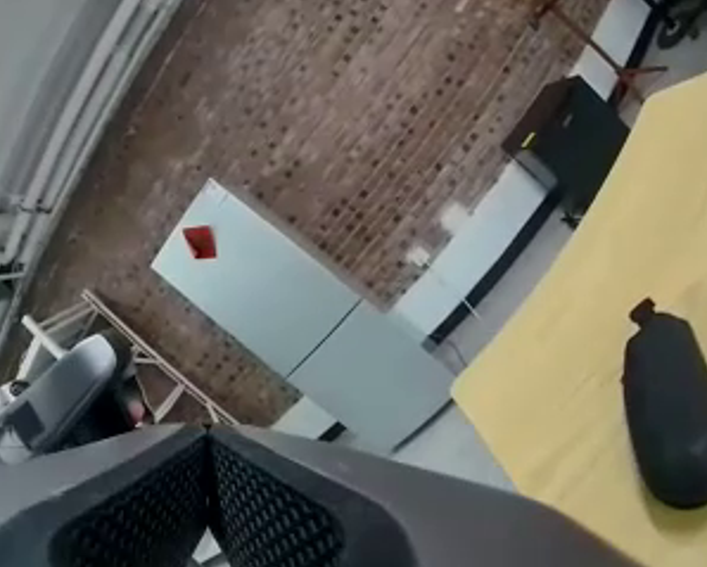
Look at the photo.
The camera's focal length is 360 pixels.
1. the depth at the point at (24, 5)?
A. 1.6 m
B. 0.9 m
B
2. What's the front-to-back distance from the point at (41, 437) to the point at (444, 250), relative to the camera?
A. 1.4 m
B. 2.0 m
B
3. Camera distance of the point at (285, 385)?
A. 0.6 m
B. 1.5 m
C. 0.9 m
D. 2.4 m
D
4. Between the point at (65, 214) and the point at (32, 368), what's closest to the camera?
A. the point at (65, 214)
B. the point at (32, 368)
B
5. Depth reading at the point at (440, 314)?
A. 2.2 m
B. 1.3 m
A
